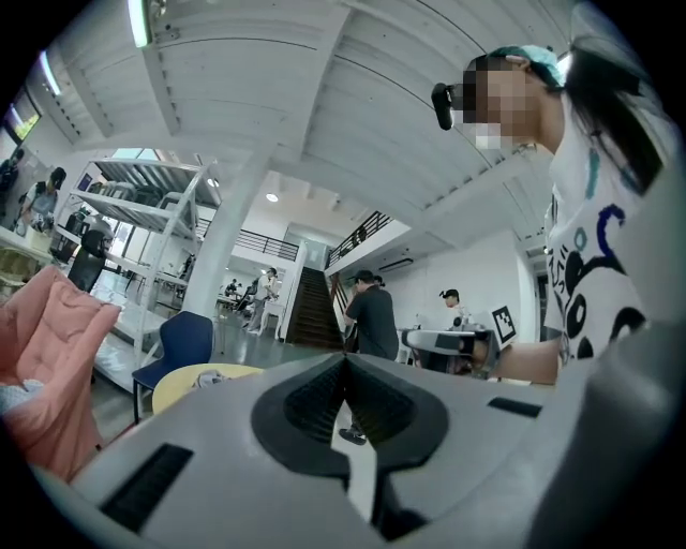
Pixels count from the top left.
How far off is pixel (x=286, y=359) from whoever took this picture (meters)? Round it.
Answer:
Close to 2.11 m.
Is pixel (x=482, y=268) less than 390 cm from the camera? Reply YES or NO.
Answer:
YES.
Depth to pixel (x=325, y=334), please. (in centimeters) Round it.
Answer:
378 cm from the camera.
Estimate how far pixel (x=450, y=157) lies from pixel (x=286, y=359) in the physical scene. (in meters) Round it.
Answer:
3.34 m or so.
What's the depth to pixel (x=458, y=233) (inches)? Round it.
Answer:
Around 101 in.
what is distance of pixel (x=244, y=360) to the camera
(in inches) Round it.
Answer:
Its depth is about 65 in.
